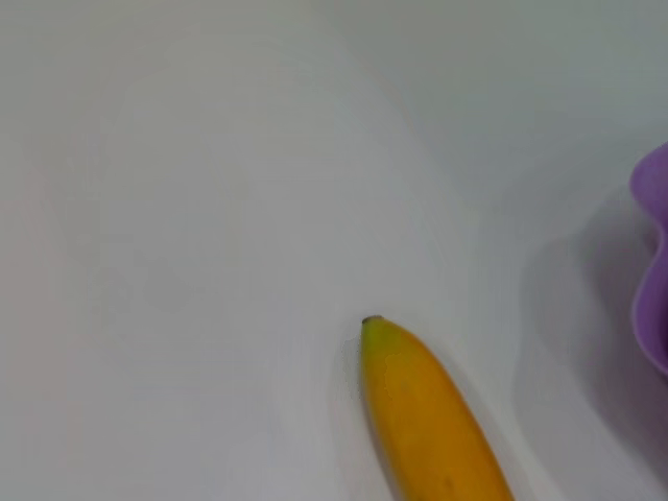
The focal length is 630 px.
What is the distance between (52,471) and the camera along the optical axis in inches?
10.01

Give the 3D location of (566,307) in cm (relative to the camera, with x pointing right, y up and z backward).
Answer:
(10.4, -2.4, -28.0)

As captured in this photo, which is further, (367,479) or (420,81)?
(420,81)

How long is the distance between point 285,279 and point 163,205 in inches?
2.98

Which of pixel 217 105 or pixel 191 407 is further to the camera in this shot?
pixel 217 105

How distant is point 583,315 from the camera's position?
278mm

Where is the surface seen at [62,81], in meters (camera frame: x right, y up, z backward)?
(-0.152, 0.099, -0.369)

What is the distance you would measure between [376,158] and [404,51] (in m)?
0.08

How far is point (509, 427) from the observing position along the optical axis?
9.95 inches

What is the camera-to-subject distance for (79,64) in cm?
37.6

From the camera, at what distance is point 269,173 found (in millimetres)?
323

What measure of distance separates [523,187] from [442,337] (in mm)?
93

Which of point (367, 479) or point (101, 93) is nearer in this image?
point (367, 479)

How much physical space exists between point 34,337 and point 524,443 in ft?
0.69

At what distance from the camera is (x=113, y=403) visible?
267 millimetres

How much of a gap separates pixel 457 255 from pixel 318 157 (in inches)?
3.48

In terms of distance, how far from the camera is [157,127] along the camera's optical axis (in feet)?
1.12

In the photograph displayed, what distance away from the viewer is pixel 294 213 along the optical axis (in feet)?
1.02

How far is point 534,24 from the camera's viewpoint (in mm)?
374

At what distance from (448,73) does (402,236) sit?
0.11 m

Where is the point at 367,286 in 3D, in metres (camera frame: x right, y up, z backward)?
(0.019, -0.015, -0.288)
